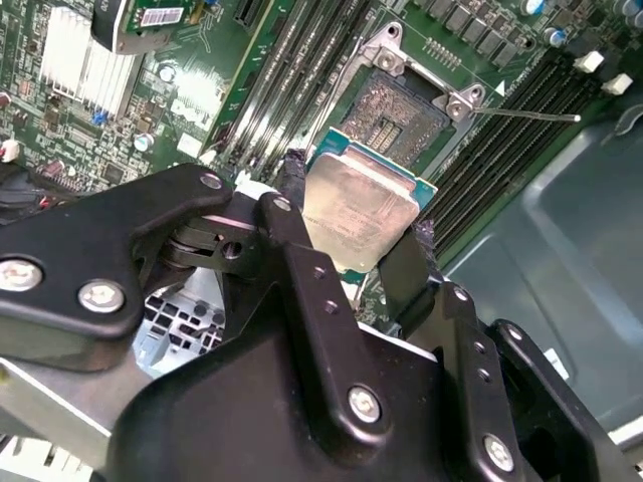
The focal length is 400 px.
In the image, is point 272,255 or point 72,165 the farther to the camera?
point 72,165

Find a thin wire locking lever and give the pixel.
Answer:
[531, 114]

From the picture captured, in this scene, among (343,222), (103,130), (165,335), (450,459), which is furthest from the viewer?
(165,335)

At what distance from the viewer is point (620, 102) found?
8.10 inches

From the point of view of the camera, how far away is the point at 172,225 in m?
0.088

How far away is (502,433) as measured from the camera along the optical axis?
0.071 m

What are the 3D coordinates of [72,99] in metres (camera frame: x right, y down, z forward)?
(-0.145, -0.082, 0.231)

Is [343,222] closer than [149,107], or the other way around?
[343,222]

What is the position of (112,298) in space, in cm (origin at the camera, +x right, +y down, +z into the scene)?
(-3.2, 0.9, 6.1)

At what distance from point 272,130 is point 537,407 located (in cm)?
18.8

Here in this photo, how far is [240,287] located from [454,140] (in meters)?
0.169

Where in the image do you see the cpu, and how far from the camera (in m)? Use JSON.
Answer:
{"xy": [361, 210], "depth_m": 0.144}

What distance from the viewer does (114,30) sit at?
0.481 feet

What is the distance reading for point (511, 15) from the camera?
193mm

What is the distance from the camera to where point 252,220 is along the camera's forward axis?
10.6 cm

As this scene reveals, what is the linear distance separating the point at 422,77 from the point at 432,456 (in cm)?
19.2

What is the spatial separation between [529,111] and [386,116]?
0.078 m

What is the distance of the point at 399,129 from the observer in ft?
0.740

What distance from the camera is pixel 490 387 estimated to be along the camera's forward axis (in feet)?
0.269
